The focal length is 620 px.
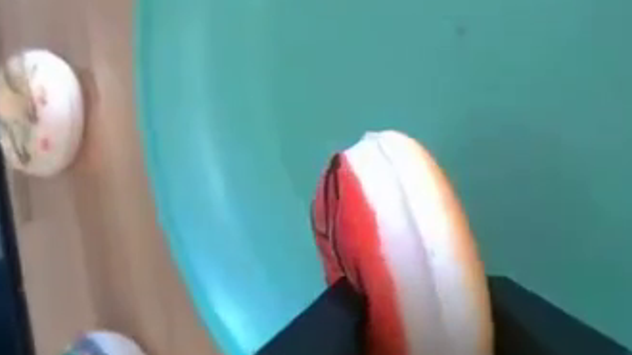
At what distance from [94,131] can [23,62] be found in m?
0.037

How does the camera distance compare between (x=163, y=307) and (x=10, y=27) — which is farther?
(x=10, y=27)

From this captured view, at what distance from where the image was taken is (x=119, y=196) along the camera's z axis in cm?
23.5

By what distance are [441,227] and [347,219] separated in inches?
0.61

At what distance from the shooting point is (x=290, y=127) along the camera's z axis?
162 mm

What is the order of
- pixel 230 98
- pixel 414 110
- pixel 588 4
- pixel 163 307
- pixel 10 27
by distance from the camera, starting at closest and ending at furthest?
1. pixel 588 4
2. pixel 414 110
3. pixel 230 98
4. pixel 163 307
5. pixel 10 27

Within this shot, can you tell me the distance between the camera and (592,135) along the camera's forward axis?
0.110 m

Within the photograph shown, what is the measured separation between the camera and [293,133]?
161 millimetres

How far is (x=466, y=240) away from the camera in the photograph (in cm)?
8.9

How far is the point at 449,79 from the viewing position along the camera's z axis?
132mm

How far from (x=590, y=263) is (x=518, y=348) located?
36mm

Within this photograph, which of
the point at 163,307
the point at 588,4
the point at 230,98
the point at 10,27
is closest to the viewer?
the point at 588,4

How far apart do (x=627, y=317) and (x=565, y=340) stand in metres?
0.036

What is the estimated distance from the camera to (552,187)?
0.378 ft

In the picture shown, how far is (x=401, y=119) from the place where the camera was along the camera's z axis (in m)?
0.141

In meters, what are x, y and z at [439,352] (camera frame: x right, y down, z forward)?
(0.017, 0.024, 0.084)

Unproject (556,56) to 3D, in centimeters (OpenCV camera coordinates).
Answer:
(4.5, -2.3, 11.5)

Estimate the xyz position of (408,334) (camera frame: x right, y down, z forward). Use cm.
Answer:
(1.3, 2.2, 8.5)

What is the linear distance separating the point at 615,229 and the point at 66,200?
8.72 inches

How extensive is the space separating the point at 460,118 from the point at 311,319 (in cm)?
6.2

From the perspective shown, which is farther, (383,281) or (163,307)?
(163,307)

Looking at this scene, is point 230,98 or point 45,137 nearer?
point 230,98

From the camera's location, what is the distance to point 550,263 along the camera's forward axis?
11.5cm
